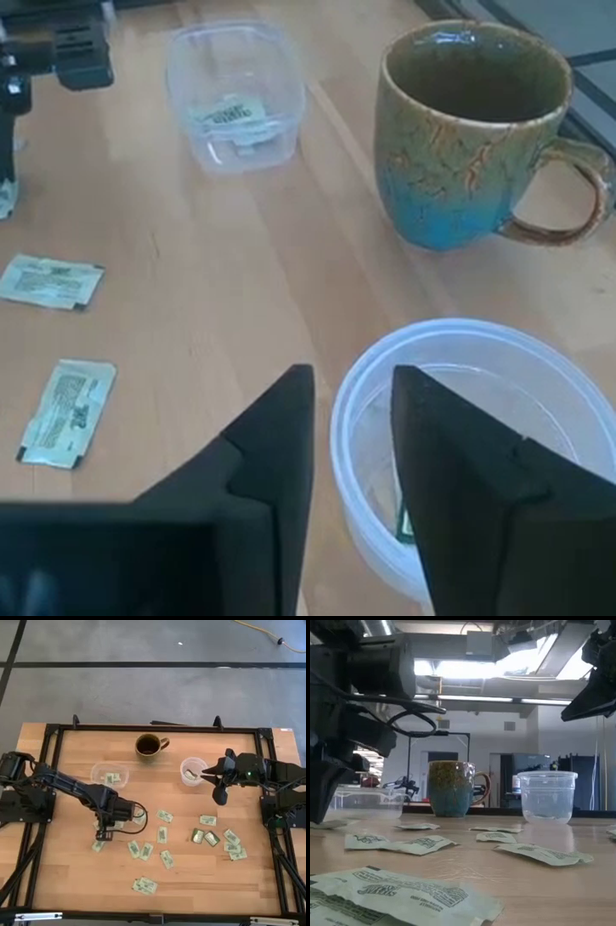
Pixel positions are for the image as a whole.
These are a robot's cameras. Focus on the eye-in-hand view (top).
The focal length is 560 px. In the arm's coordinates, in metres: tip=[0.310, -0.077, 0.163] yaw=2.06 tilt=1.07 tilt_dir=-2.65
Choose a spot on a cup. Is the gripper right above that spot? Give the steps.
Cup: pixel (536, 383)
Going straight down, the gripper lands at: (319, 608)
Error right in the image ≈ 0.088 m
Error up in the image ≈ 0.068 m
Image right, in the arm's axes = (cos(yaw), sin(yaw)) = (cos(2.06), sin(2.06)) = (-0.470, 0.883)
Image up, in the arm's axes = (-sin(yaw), cos(yaw)) = (-0.883, -0.470)
Move = error right × image right + error up × image up = 0.088 × (-0.470, 0.883) + 0.068 × (-0.883, -0.470) = (-0.101, 0.046) m
Goal = tip + move = (0.310, -0.077) + (-0.101, 0.046) = (0.209, -0.031) m
Length of the move = √((-0.101)² + 0.046²) = 0.111 m
Lined up (within 0.02 m)? 0.111 ≥ 0.02, so no
